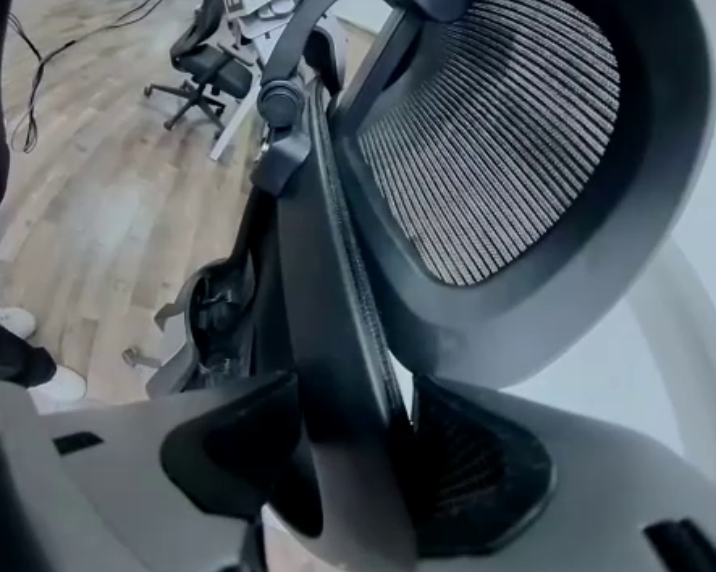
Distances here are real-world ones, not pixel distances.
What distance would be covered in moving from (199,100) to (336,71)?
1.86m

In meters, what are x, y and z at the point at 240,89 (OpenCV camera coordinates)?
(-0.802, -1.281, 1.231)

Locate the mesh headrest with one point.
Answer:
(508, 120)

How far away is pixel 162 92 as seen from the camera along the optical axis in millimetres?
1178

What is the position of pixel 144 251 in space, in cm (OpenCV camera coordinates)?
(-96.0, -13.2, 89.3)

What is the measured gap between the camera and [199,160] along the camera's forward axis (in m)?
1.28

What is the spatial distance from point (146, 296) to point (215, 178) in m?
0.89

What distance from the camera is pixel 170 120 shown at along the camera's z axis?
114.5cm

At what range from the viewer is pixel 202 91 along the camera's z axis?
125.3 cm

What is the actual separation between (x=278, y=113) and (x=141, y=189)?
134.3cm

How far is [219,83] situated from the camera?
3.771 ft

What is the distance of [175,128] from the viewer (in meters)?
1.20

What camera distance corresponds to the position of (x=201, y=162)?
50.91 inches

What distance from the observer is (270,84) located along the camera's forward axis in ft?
0.47
